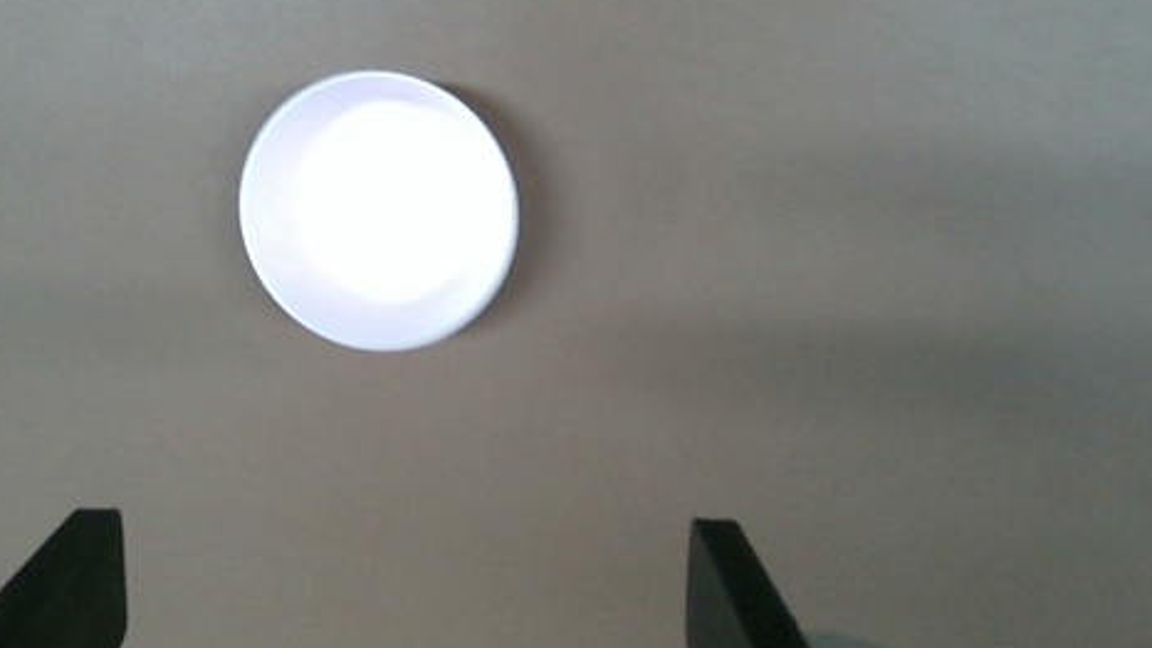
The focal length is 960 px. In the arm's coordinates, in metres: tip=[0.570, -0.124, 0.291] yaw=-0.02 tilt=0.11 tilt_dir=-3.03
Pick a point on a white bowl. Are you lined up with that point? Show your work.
White bowl: pixel (379, 211)
Spot straight below the gripper: (512, 279)
Offset right in the image ≈ -0.062 m
Offset up in the image ≈ 0.033 m
Image right, in the arm's axes = (cos(yaw), sin(yaw)) = (cos(-0.02), sin(-0.02)) = (1.000, -0.020)
Image up, in the arm's axes = (-sin(yaw), cos(yaw)) = (0.020, 1.000)
Move = offset right × image right + offset up × image up = -0.062 × (1.000, -0.020) + 0.033 × (0.020, 1.000) = (-0.061, 0.034) m
New position = tip + move = (0.570, -0.124) + (-0.061, 0.034) = (0.509, -0.090) m
Length of the move = √((-0.061)² + 0.034²) = 0.070 m
Lined up (within 0.02 m)? 0.070 ≥ 0.02, so no
